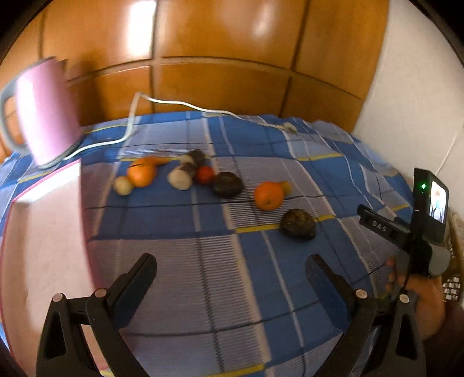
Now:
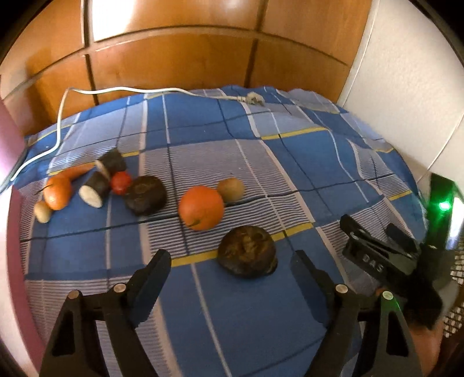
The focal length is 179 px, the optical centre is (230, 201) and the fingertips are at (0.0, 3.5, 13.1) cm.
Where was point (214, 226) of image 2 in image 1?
[273, 210]
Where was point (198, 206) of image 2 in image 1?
[270, 193]
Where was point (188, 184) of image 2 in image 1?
[251, 183]
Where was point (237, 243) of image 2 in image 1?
[294, 216]
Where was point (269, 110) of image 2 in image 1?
[302, 139]
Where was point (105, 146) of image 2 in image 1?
[176, 147]
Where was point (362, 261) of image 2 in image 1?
[371, 225]
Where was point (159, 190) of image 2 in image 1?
[238, 182]
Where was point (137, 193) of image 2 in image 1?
[225, 182]
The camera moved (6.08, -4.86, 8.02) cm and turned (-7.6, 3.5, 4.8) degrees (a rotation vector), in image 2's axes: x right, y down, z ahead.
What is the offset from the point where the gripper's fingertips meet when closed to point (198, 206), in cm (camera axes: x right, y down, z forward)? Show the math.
Match in image 1: (270, 193)
Lens distortion: small
Without the rotation = (270, 193) rotated by (7.6, -3.5, -4.8) degrees = (257, 166)
Disparity in x = 257 - 198 = 59 px
Pixels from centre = 257 - 230 = 27 px
Depth = (focal length * move right - pixels from centre * move ahead) / disparity = (179 * 6.08 - 27 * 8.02) / 59 = (1088.32 - 216.54) / 59 = 871.78 / 59 = 14.8 cm
Right of the camera = (x - centre x) * depth / focal length = (198 - 230) * 14.8 / 179 = -2.6 cm
Down from the camera = (y - centre y) * depth / focal length = (206 - 201) * 14.8 / 179 = 0.4 cm
Offset = (right, down, depth) - fingertips = (-2.6, 0.4, 14.8) - (0.0, 3.5, 13.1) = (-2.6, -3.1, 1.7) cm
If I closed now, would that point be between the fingertips? no
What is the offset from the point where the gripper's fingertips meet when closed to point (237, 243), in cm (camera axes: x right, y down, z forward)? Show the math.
Match in image 1: (294, 216)
Lens distortion: small
Without the rotation = (294, 216) rotated by (7.6, -3.5, -4.8) degrees = (282, 187)
Disparity in y = 187 - 243 = -56 px
Pixels from centre = 187 - 201 = -14 px
Depth = (focal length * move down - pixels from centre * move ahead) / disparity = (179 * (-4.86) - (-14) * 8.02) / (-56) = (-869.94 - (-112.28)) / (-56) = -757.66 / (-56) = 13.5 cm
Right of the camera = (x - centre x) * depth / focal length = (237 - 230) * 13.5 / 179 = 0.5 cm
Down from the camera = (y - centre y) * depth / focal length = (243 - 201) * 13.5 / 179 = 3.2 cm
Offset = (right, down, depth) - fingertips = (0.5, 3.2, 13.5) - (0.0, 3.5, 13.1) = (0.5, -0.3, 0.4) cm
If I closed now, would that point be between the fingertips? maybe
